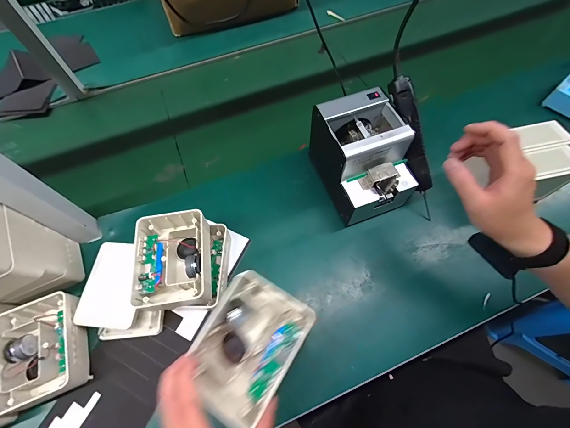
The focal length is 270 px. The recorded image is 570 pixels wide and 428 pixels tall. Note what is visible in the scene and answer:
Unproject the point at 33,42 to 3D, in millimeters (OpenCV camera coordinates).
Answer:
(-546, -373, 588)

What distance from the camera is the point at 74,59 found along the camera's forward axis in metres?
0.765

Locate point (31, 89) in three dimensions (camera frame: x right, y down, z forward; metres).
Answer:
(-0.663, -0.326, 0.709)

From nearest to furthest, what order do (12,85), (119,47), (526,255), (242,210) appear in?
(526,255)
(242,210)
(12,85)
(119,47)

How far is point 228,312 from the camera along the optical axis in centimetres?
33.8

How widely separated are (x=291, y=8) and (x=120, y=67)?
54.5 centimetres

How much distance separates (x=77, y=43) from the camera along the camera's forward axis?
0.802 m

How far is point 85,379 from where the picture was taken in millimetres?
411

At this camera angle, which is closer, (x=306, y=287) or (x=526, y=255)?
(x=526, y=255)

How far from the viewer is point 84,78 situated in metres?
0.740

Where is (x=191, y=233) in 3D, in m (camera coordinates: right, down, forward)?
(-0.156, 0.032, 0.451)

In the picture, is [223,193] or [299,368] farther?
[223,193]

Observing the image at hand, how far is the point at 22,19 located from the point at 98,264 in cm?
54.2

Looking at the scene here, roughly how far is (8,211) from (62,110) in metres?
0.451

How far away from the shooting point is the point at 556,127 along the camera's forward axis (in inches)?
17.82

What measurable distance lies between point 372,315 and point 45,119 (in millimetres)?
891

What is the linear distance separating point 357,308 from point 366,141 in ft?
0.904

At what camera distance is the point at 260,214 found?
549mm

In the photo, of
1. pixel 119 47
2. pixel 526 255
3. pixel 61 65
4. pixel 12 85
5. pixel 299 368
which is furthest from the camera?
pixel 119 47

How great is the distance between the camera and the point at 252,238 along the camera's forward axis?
53.1 centimetres

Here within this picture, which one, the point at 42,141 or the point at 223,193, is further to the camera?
the point at 42,141

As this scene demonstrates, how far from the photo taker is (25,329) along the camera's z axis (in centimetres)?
43.9

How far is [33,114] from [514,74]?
1.268 metres
